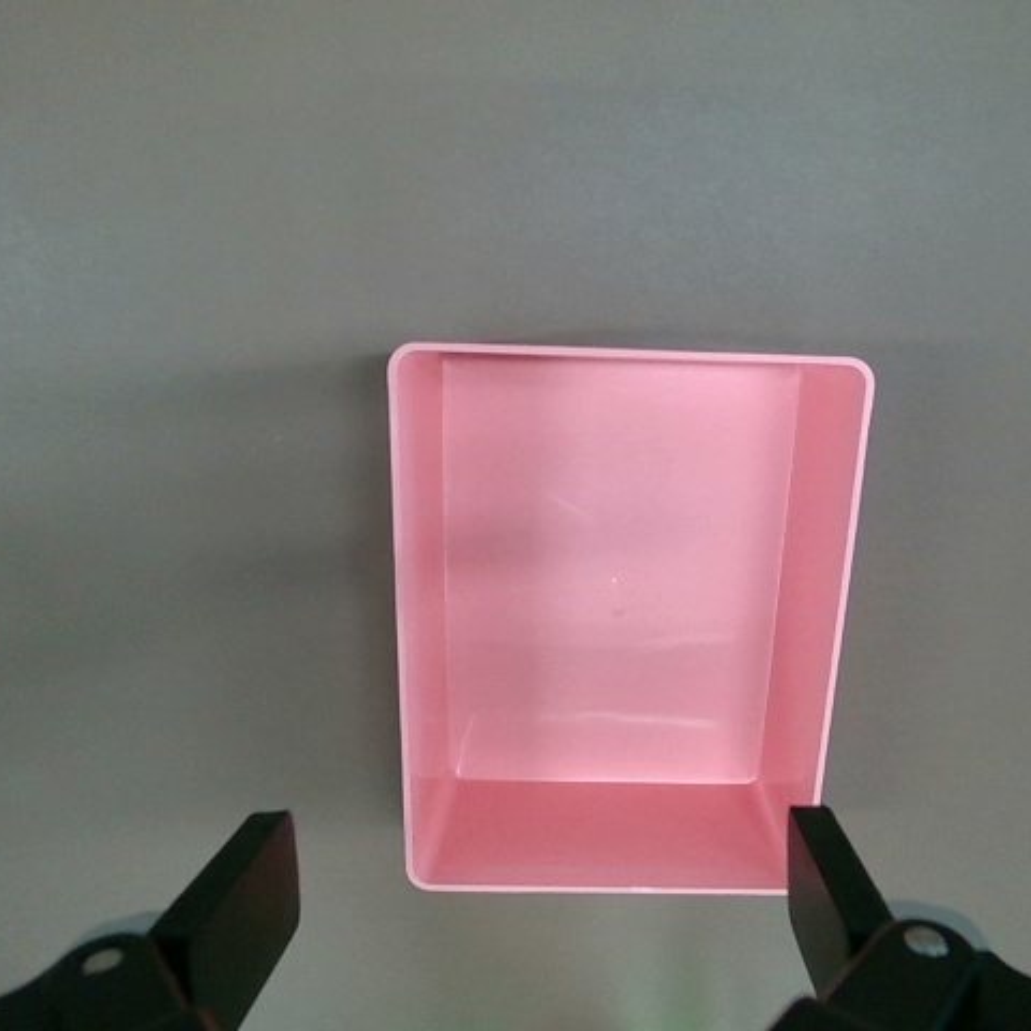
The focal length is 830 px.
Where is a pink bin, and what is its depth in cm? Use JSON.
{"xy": [623, 525], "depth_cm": 53.3}
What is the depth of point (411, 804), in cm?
48.2
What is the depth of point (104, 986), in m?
0.098
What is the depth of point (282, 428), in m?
0.510
